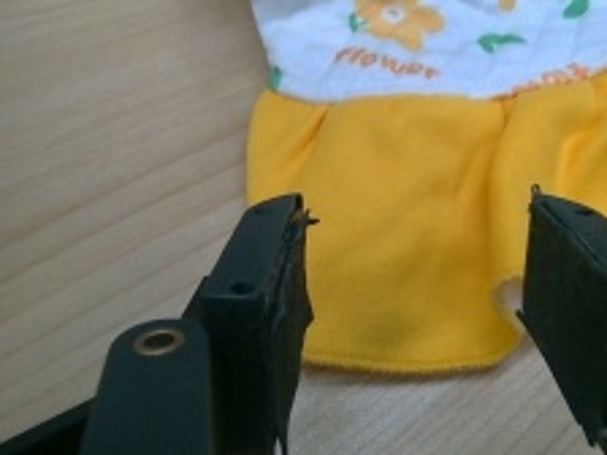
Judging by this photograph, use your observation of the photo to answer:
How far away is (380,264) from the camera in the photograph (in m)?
0.150

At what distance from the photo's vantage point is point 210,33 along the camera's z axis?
20.4cm

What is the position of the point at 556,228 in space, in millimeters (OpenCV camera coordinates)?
(38, 0, 86)

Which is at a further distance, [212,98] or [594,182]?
[212,98]

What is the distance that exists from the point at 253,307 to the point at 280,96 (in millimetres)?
115

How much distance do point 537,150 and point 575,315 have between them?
8.4cm

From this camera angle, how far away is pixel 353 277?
0.488 ft

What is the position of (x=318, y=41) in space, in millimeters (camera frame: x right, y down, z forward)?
(5, -58, 182)

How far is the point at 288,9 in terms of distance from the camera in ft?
0.614

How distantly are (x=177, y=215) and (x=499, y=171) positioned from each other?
0.090 metres

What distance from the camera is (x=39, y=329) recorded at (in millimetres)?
156

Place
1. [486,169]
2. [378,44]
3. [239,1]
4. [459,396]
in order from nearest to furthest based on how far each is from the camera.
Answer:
[459,396] < [486,169] < [378,44] < [239,1]

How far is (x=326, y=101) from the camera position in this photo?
17.1 cm

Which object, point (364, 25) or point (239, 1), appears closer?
point (364, 25)

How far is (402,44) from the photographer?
17.9cm

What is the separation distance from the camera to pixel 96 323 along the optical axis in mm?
155

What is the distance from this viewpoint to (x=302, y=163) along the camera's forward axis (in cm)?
16.8

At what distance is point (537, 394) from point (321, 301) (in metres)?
0.057

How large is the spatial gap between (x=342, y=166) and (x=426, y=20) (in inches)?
2.44

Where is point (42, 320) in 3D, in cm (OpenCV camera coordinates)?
(-6.6, 2.4, 15.7)

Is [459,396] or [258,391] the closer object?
[258,391]

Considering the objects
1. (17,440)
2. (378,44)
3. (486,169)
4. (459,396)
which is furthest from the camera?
(378,44)

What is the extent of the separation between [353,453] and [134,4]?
0.169 m
